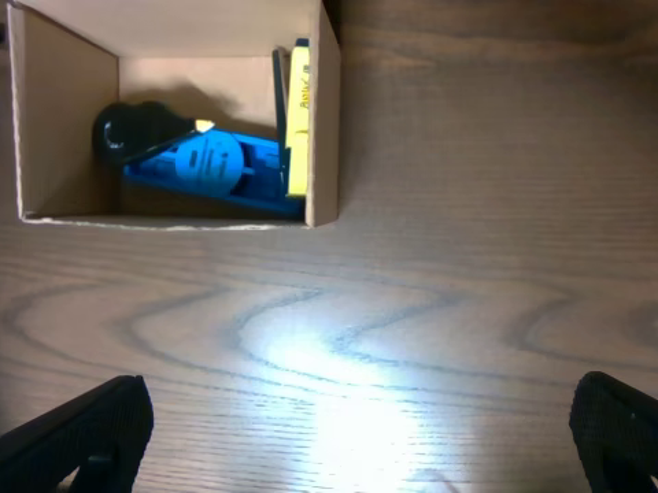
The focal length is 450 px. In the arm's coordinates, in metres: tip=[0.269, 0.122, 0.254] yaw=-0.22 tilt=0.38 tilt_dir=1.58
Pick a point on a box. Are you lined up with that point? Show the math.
Box: at (177, 52)
Going straight down, the gripper lands at: (390, 269)
Error right in the image ≈ -0.169 m
Error up in the image ≈ 0.172 m
Image right, in the arm's axes = (cos(yaw), sin(yaw)) = (cos(-0.22), sin(-0.22)) = (0.976, -0.218)
Image up, in the arm's axes = (-sin(yaw), cos(yaw)) = (0.218, 0.976)
Move = error right · image right + error up · image up = -0.169 · (0.976, -0.218) + 0.172 · (0.218, 0.976) = (-0.127, 0.205) m
New position = tip + move = (0.269, 0.122) + (-0.127, 0.205) = (0.142, 0.327) m
Distance to move = √((-0.127)² + 0.205²) = 0.241 m
Lined up (within 0.02 m)? 0.241 ≥ 0.02, so no
